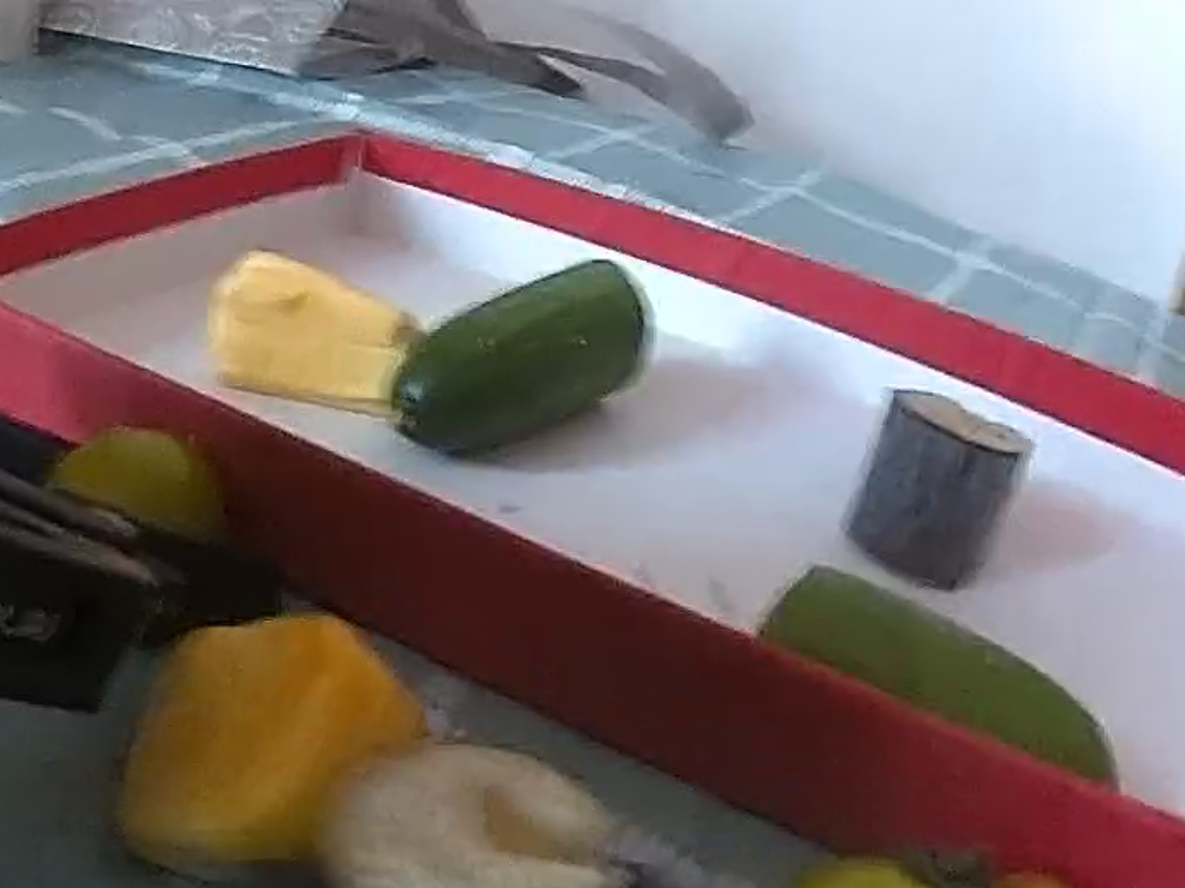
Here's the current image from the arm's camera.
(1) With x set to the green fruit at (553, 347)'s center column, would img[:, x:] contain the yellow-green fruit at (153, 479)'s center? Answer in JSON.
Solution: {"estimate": "no"}
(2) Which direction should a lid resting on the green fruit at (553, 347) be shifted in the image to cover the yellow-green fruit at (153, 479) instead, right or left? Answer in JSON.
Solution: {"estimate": "left"}
